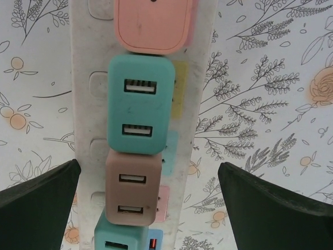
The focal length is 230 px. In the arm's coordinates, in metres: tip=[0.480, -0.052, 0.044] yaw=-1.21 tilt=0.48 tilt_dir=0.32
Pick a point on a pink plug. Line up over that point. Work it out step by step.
Pink plug: at (152, 23)
Spot straight below the gripper: (147, 166)
Offset right in the picture ≈ 0.002 m
Offset up in the picture ≈ 0.083 m
Picture right, in the arm's axes = (cos(yaw), sin(yaw)) = (cos(-1.21), sin(-1.21)) = (0.353, -0.936)
Picture up, in the arm's axes = (-sin(yaw), cos(yaw)) = (0.936, 0.353)
Move = offset right × picture right + offset up × picture up = 0.002 × (0.353, -0.936) + 0.083 × (0.936, 0.353) = (0.078, 0.027) m
New position = tip + move = (0.480, -0.052) + (0.078, 0.027) = (0.558, -0.025) m
Length of the move = √(0.078² + 0.027²) = 0.083 m
Lined up before moving (within 0.02 m)? 0.083 ≥ 0.02, so no
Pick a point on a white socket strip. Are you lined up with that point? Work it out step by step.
White socket strip: at (195, 86)
Spot straight below the gripper: (147, 166)
Offset right in the picture ≈ 0.028 m
Offset up in the picture ≈ 0.052 m
Picture right, in the arm's axes = (cos(yaw), sin(yaw)) = (cos(-1.21), sin(-1.21)) = (0.353, -0.936)
Picture up, in the arm's axes = (-sin(yaw), cos(yaw)) = (0.936, 0.353)
Move = offset right × picture right + offset up × picture up = 0.028 × (0.353, -0.936) + 0.052 × (0.936, 0.353) = (0.059, -0.008) m
New position = tip + move = (0.480, -0.052) + (0.059, -0.008) = (0.539, -0.060) m
Length of the move = √(0.059² + (-0.008)²) = 0.060 m
Lined up (within 0.02 m)? 0.060 ≥ 0.02, so no
